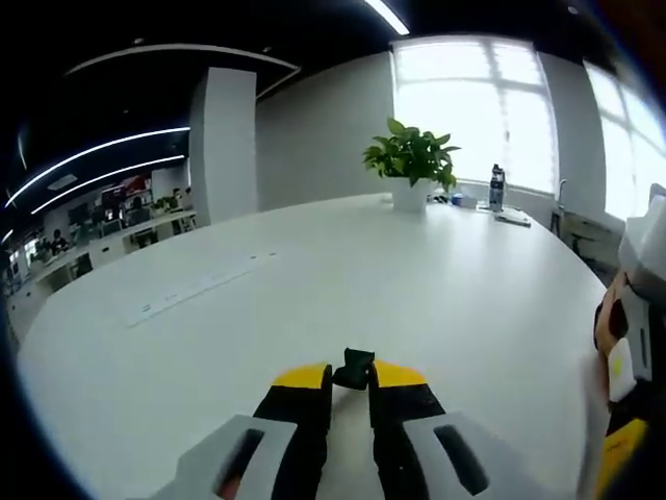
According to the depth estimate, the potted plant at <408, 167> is 68.7 cm from the camera.
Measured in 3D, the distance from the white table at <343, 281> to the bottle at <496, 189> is 103.7 cm.
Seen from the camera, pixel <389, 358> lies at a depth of 15.3 cm.
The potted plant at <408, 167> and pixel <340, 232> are 39.4 cm apart.
